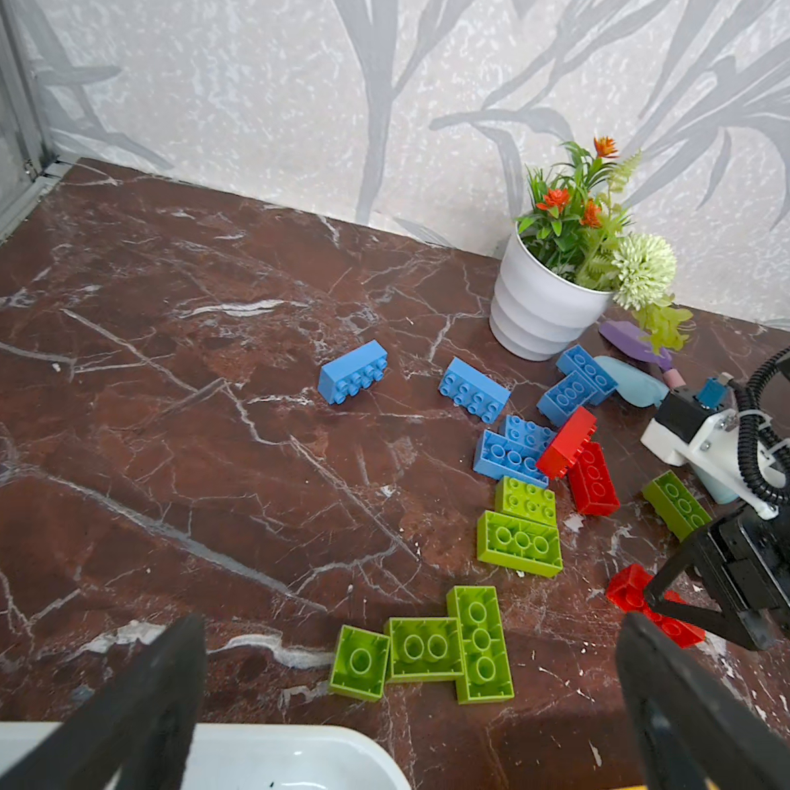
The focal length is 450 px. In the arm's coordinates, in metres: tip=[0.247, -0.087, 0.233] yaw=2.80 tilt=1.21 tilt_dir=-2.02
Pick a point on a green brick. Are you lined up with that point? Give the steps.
Green brick: pixel (486, 684)
Spot straight below the gripper: (306, 742)
Offset right in the image ≈ 0.118 m
Offset up in the image ≈ 0.036 m
Image right, in the arm's axes = (cos(yaw), sin(yaw)) = (cos(2.80), sin(2.80)) = (-0.942, 0.335)
Image up, in the arm's axes = (-sin(yaw), cos(yaw)) = (-0.335, -0.942)
Move = offset right * image right + offset up * image up = 0.118 * (-0.942, 0.335) + 0.036 * (-0.335, -0.942) = (-0.123, 0.006) m
Target = tip + move = (0.247, -0.087) + (-0.123, 0.006) = (0.124, -0.081) m
Length of the move = sqrt((-0.123)^2 + 0.006^2) = 0.123 m
Lined up (within 0.02 m)? 0.123 >= 0.02, so no
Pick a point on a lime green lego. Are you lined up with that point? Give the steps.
Lime green lego: pixel (360, 662)
Spot straight below the gripper: (306, 742)
Offset right in the image ≈ 0.033 m
Offset up in the image ≈ 0.042 m
Image right, in the arm's axes = (cos(yaw), sin(yaw)) = (cos(2.80), sin(2.80)) = (-0.942, 0.335)
Image up, in the arm's axes = (-sin(yaw), cos(yaw)) = (-0.335, -0.942)
Move = offset right * image right + offset up * image up = 0.033 * (-0.942, 0.335) + 0.042 * (-0.335, -0.942) = (-0.045, -0.029) m
Target = tip + move = (0.247, -0.087) + (-0.045, -0.029) = (0.202, -0.116) m
Length of the move = sqrt((-0.045)^2 + (-0.029)^2) = 0.054 m
Lined up (within 0.02 m)? 0.054 >= 0.02, so no
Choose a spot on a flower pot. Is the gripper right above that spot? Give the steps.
Flower pot: pixel (543, 310)
Spot straight below the gripper: (306, 742)
Offset right in the image ≈ 0.188 m
Offset up in the image ≈ 0.331 m
Image right, in the arm's axes = (cos(yaw), sin(yaw)) = (cos(2.80), sin(2.80)) = (-0.942, 0.335)
Image up, in the arm's axes = (-sin(yaw), cos(yaw)) = (-0.335, -0.942)
Move = offset right * image right + offset up * image up = 0.188 * (-0.942, 0.335) + 0.331 * (-0.335, -0.942) = (-0.288, -0.249) m
Target = tip + move = (0.247, -0.087) + (-0.288, -0.249) = (-0.041, -0.336) m
Length of the move = sqrt((-0.288)^2 + (-0.249)^2) = 0.381 m
Lined up (within 0.02 m)? 0.381 >= 0.02, so no
